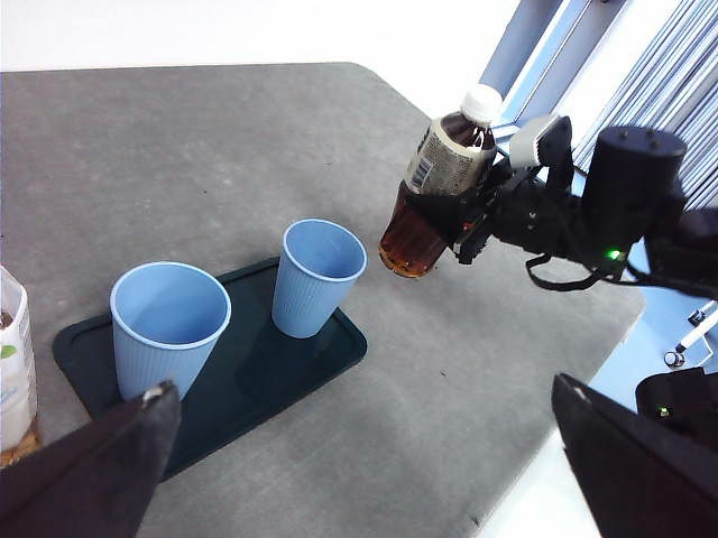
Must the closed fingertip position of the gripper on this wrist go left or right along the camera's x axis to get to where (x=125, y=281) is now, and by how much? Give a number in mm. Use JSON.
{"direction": "left", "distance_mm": 178}

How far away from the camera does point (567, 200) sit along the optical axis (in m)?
0.429

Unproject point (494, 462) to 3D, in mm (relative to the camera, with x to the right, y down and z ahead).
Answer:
(131, 200, 530)

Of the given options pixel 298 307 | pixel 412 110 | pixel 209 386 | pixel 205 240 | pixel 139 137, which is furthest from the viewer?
pixel 412 110

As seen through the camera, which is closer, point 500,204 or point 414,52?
point 500,204

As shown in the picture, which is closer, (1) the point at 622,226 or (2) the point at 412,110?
(1) the point at 622,226

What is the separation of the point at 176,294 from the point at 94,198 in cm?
23.5

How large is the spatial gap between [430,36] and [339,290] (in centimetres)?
104.4

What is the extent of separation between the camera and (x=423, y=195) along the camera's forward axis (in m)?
0.518

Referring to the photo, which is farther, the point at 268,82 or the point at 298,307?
the point at 268,82

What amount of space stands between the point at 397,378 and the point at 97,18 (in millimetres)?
620

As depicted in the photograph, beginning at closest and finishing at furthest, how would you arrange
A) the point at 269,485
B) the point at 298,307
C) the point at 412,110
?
the point at 269,485 → the point at 298,307 → the point at 412,110

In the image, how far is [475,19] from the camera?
55.56 inches

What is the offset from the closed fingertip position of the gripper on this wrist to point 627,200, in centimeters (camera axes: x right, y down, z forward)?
(19.3, -8.2, 25.9)

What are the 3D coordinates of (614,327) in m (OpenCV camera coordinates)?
(0.383, 0.090, 0.795)

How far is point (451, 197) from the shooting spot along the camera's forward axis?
502 millimetres

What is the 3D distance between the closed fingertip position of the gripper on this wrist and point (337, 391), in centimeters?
40.5

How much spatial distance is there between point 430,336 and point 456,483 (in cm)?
18.0

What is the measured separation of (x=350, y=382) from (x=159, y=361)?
0.217 m

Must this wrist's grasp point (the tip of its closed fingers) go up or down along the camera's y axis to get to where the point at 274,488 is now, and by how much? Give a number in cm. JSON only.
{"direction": "down", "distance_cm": 15.2}

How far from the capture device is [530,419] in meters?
0.592

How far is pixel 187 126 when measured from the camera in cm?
73.0

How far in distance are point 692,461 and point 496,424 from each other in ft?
1.689

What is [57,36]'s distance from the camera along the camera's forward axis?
67.0cm

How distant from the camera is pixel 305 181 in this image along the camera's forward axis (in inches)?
29.62

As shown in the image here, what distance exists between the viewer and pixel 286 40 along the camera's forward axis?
0.967 meters

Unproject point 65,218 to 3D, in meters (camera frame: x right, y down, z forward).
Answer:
(-0.315, -0.054, 0.535)
